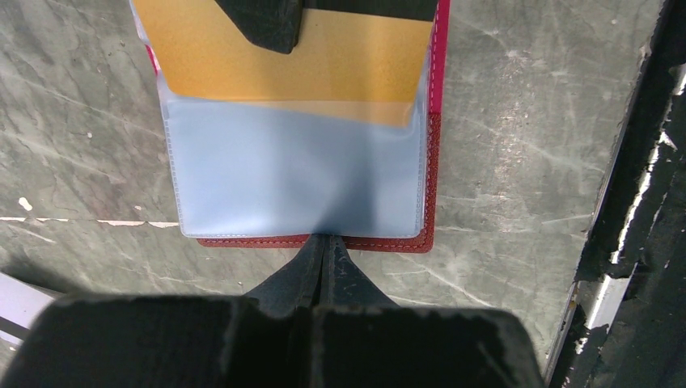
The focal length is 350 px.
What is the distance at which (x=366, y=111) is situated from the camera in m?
0.113

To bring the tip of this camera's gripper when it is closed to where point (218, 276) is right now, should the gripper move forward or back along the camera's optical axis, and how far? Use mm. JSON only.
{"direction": "forward", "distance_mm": 24}

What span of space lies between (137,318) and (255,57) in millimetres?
89

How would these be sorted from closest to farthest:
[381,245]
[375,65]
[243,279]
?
[375,65], [381,245], [243,279]

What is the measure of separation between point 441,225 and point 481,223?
1.6cm

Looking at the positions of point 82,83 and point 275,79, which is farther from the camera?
point 82,83

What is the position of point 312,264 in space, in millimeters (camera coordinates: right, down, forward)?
(-8, 20, 101)

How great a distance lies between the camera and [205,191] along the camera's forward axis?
0.432 feet

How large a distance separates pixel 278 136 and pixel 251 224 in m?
0.036

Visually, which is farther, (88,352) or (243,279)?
(243,279)

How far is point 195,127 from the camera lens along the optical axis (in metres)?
0.123

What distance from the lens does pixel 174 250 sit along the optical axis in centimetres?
17.0

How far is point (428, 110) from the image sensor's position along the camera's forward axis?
121 mm

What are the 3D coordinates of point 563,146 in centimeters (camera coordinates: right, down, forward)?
(7.9, -1.8, 12.3)

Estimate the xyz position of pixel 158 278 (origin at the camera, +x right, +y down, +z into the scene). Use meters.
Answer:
(-0.095, 0.043, 0.180)

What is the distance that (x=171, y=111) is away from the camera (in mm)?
122

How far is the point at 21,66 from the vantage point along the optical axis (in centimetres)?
13.7

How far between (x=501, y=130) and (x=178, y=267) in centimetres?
15.9

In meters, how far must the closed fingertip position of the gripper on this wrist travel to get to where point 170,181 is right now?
0.073

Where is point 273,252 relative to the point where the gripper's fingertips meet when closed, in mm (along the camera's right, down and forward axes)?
(-26, 9, 13)

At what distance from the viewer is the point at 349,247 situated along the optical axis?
0.488ft

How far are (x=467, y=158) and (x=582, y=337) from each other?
0.352 feet

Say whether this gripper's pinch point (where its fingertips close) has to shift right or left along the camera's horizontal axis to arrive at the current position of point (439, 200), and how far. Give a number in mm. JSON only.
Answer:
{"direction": "right", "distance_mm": 45}

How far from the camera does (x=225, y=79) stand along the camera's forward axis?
0.110 meters

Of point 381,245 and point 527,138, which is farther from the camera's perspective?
point 381,245

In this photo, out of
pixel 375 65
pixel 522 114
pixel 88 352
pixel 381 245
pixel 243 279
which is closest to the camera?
pixel 88 352

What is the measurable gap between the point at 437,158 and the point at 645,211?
8.0 cm
